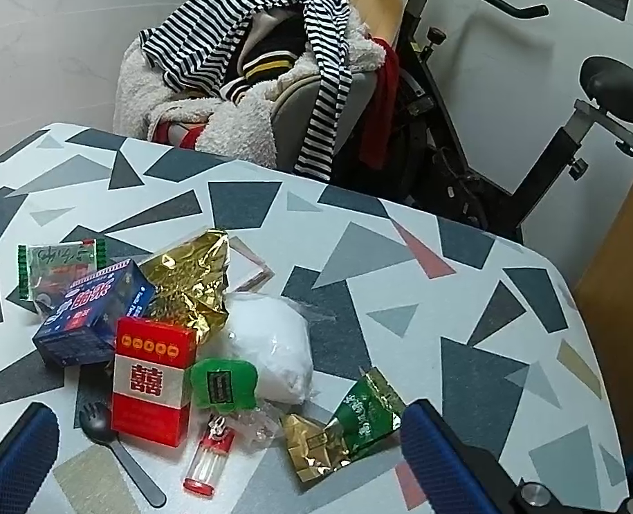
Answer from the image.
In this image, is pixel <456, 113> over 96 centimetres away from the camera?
Yes
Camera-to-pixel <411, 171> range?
Somewhere near 122.9 centimetres.
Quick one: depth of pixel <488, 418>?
Somewhere near 37.2 centimetres.
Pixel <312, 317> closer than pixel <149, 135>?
Yes
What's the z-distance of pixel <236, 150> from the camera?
It's 78.2 centimetres away.
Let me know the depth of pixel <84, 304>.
29.7 centimetres, roughly.
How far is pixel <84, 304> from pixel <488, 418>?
Looks like 38.0 centimetres.
